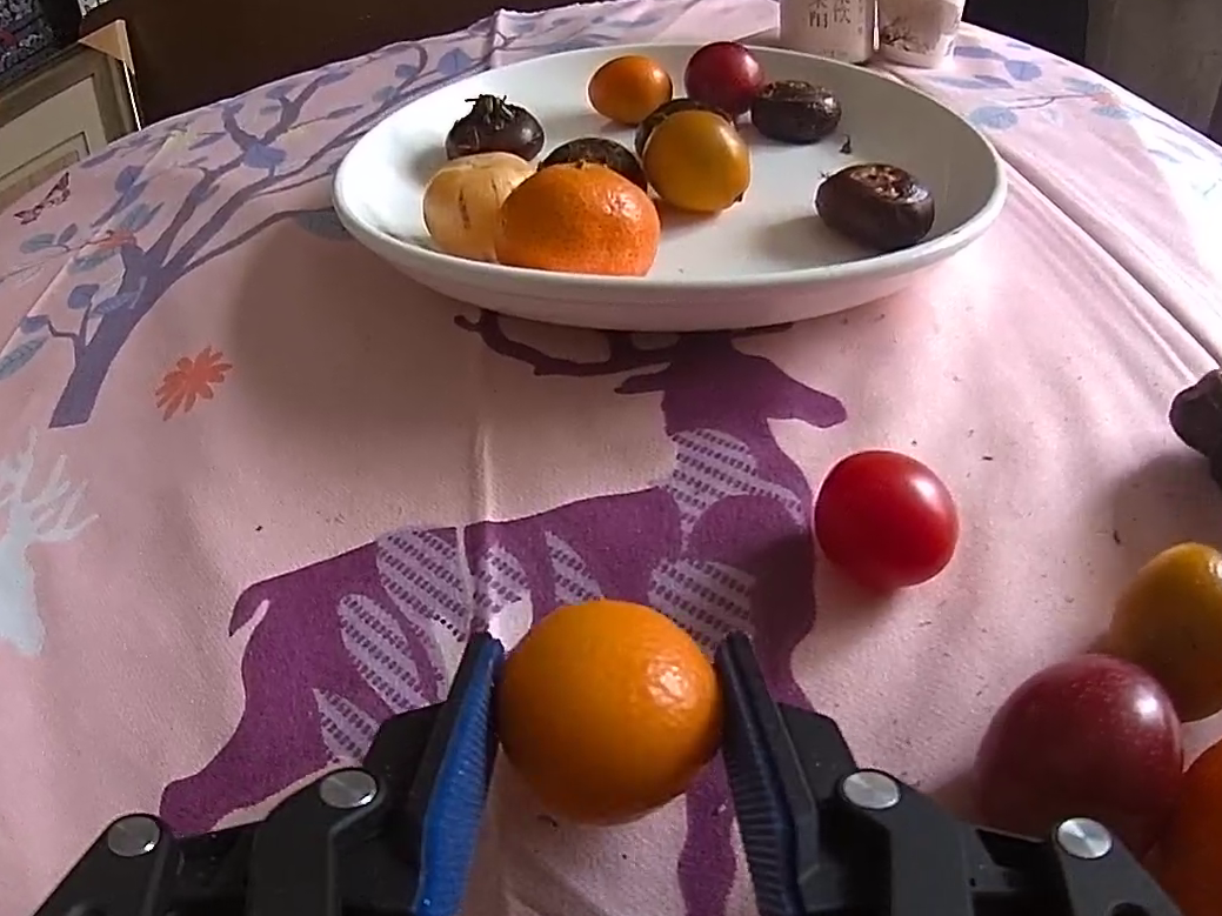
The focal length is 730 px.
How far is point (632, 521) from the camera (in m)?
0.169
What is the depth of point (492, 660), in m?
0.112
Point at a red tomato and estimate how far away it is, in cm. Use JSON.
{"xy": [883, 519], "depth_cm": 13.8}
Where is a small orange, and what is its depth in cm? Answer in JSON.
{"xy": [609, 707], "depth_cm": 9.8}
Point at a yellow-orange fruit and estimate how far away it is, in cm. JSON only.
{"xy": [1186, 630], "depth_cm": 10.2}
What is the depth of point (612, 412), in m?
0.194
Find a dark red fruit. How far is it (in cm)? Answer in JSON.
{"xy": [1081, 739], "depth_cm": 8.7}
